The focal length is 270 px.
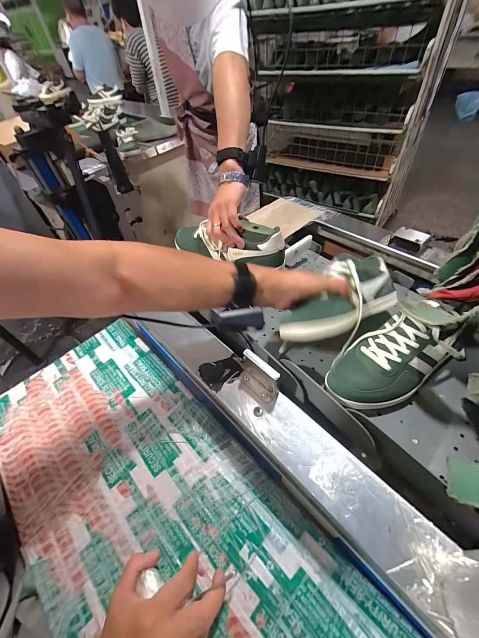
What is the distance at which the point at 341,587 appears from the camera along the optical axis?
0.34 m

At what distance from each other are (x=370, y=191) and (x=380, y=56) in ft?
2.01

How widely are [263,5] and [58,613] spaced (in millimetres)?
2001

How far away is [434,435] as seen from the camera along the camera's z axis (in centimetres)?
40.1

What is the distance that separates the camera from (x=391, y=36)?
55.42 inches

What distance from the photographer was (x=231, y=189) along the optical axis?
1.849 feet

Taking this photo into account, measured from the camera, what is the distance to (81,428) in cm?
50.3

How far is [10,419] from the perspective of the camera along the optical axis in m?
0.53

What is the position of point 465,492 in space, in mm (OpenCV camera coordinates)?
(250, 192, 304)

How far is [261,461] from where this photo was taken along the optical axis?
0.44 metres

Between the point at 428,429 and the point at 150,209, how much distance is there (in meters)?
1.70

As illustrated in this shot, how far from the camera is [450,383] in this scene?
0.46 meters

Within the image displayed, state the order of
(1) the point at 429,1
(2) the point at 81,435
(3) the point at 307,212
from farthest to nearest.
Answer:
(1) the point at 429,1 → (3) the point at 307,212 → (2) the point at 81,435

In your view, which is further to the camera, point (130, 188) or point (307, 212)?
point (130, 188)

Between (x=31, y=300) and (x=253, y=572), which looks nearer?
(x=31, y=300)

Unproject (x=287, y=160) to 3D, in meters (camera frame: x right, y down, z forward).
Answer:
(0.302, -0.993, 1.723)

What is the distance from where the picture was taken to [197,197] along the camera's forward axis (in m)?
1.24

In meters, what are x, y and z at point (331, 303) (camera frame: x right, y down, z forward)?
(0.150, -0.025, 0.446)

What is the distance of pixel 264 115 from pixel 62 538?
1276mm

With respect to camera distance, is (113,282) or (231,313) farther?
(231,313)

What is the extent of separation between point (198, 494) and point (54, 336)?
1.53 metres

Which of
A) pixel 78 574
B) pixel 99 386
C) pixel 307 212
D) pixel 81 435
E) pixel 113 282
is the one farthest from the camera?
pixel 307 212

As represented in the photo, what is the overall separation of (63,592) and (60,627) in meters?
0.03
